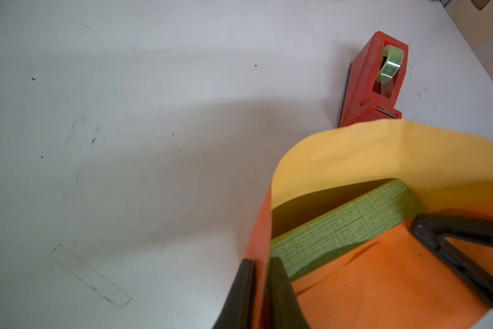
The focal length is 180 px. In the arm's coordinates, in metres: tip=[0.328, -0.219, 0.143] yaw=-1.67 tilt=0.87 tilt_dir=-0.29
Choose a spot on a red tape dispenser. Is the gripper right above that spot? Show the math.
Red tape dispenser: at (378, 66)
Going straight down, the gripper lands at: (261, 270)
Offset right in the picture ≈ 0.186 m
Offset up in the picture ≈ 0.233 m
Picture right, in the arm's axes = (cos(yaw), sin(yaw)) = (cos(-1.67), sin(-1.67)) = (-0.099, -0.995)
Picture up, in the arm's axes = (-sin(yaw), cos(yaw)) = (0.995, -0.099)
Move = offset right × picture right + offset up × picture up = 0.186 × (-0.099, -0.995) + 0.233 × (0.995, -0.099) = (0.213, -0.208) m
New position = tip + move = (0.328, -0.219) + (0.213, -0.208) = (0.541, -0.427) m
Length of the move = √(0.213² + (-0.208)²) = 0.298 m
Lined up (within 0.02 m)? 0.298 ≥ 0.02, so no
